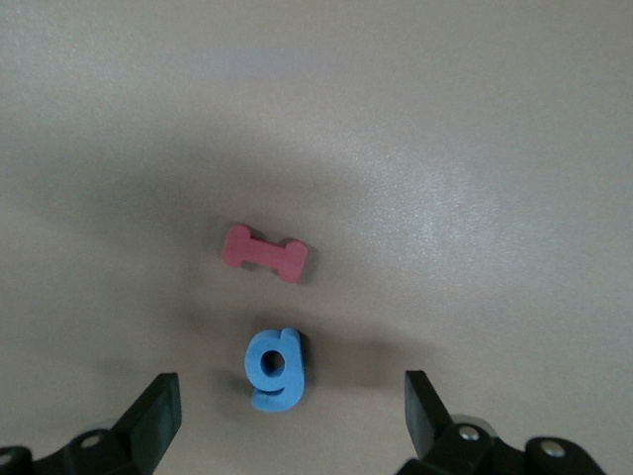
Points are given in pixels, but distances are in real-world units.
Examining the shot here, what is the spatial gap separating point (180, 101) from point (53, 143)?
0.055 metres

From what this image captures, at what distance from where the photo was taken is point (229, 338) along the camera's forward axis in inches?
6.50

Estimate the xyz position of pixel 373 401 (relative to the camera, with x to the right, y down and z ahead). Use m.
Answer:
(0.024, 0.072, 0.169)

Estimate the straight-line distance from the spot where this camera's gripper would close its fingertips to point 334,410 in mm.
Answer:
25

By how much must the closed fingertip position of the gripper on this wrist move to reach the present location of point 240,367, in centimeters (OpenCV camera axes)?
(-2.3, -0.4, 0.3)

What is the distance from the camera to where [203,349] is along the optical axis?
0.542ft

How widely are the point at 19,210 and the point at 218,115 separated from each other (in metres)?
0.092

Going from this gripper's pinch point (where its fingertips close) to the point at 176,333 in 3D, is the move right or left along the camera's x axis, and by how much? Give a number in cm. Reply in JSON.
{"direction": "left", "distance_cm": 5.0}

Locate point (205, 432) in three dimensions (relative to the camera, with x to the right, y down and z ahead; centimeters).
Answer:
(-5.1, 8.7, 17.0)

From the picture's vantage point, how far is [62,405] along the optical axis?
0.167 meters

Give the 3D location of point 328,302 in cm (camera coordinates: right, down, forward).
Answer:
(0.4, 2.7, 16.4)

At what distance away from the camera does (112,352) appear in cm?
16.4

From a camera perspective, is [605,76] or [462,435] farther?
[605,76]

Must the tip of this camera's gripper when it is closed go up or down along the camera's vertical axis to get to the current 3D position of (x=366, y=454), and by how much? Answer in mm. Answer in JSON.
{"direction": "down", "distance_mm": 38}

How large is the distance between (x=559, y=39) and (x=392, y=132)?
0.077 m

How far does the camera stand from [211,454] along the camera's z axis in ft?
0.561

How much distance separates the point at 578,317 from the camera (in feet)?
0.547

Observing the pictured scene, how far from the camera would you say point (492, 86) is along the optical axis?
154 millimetres

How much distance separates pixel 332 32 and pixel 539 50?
0.084 m

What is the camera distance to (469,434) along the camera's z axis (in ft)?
0.334

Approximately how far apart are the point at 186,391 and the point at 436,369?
0.111m

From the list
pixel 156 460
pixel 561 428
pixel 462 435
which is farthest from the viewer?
pixel 561 428

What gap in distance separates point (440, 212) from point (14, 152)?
0.578 feet

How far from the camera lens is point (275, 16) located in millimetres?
150

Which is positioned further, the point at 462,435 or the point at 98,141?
the point at 98,141

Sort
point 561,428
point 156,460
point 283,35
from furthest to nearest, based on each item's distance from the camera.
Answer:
point 561,428 > point 283,35 > point 156,460
